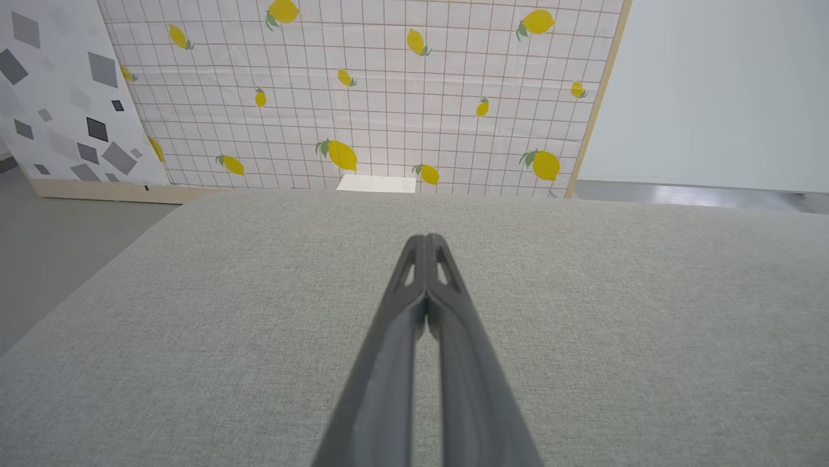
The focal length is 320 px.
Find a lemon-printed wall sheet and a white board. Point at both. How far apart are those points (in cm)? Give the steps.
Lemon-printed wall sheet: pixel (298, 93), depth ≈ 82.2 cm
White board: pixel (712, 120), depth ≈ 98.0 cm
Gap across the image ≈ 126.6 cm
Depth gap = 98.0 − 82.2 = 15.8 cm
Total distance = √(gap across the image² + depth gap²) = √(126.6² + 15.8²) = 127.6 cm
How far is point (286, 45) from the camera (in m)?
0.758
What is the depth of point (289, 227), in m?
0.351
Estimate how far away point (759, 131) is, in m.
0.988
